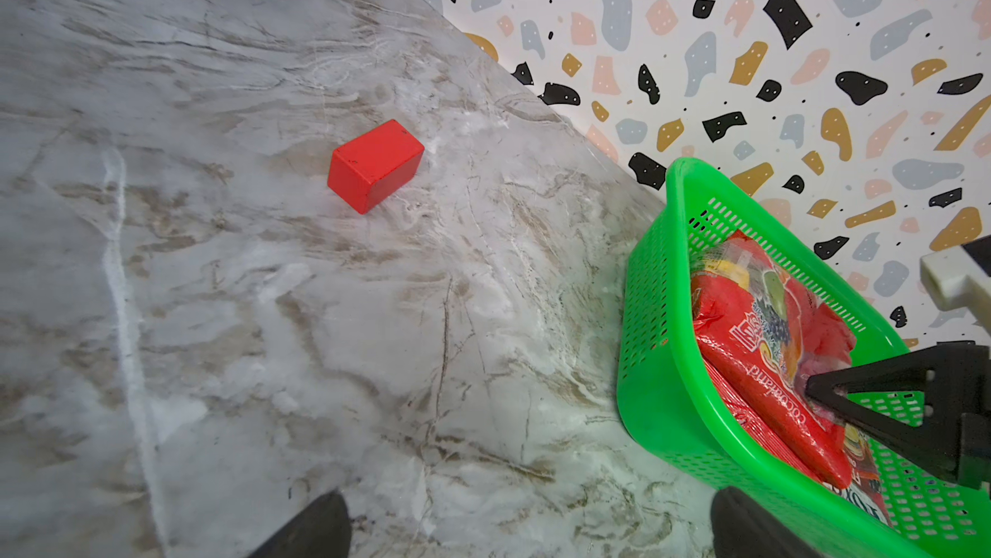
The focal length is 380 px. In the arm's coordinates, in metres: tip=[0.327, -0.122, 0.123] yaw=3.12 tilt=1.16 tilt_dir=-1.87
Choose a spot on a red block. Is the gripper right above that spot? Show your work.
Red block: pixel (374, 165)
Going straight down, the gripper lands at: (400, 541)
Gap right in the image ≈ -0.060 m
Gap up in the image ≈ 0.179 m
Image right, in the arm's axes = (cos(yaw), sin(yaw)) = (cos(3.12), sin(3.12)) = (-1.000, 0.022)
Image up, in the arm's axes = (-sin(yaw), cos(yaw)) = (-0.022, -1.000)
Move = gap right · image right + gap up · image up = -0.060 · (-1.000, 0.022) + 0.179 · (-0.022, -1.000) = (0.056, -0.180) m
Target = tip + move = (0.327, -0.122) + (0.056, -0.180) = (0.383, -0.302) m
Distance to move = √(0.056² + (-0.180)²) = 0.189 m
Lined up (within 0.02 m)? 0.189 ≥ 0.02, so no
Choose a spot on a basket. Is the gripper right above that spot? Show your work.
Basket: pixel (946, 546)
Going straight down, the gripper lands at: (400, 541)
Gap right in the image ≈ 0.432 m
Gap up in the image ≈ 0.007 m
Image right, in the arm's axes = (cos(yaw), sin(yaw)) = (cos(3.12), sin(3.12)) = (-1.000, 0.022)
Image up, in the arm's axes = (-sin(yaw), cos(yaw)) = (-0.022, -1.000)
Move = gap right · image right + gap up · image up = 0.432 · (-1.000, 0.022) + 0.007 · (-0.022, -1.000) = (-0.432, 0.003) m
Target = tip + move = (0.327, -0.122) + (-0.432, 0.003) = (-0.105, -0.119) m
Distance to move = √((-0.432)² + 0.003²) = 0.432 m
Lined up (within 0.02 m)? 0.432 ≥ 0.02, so no
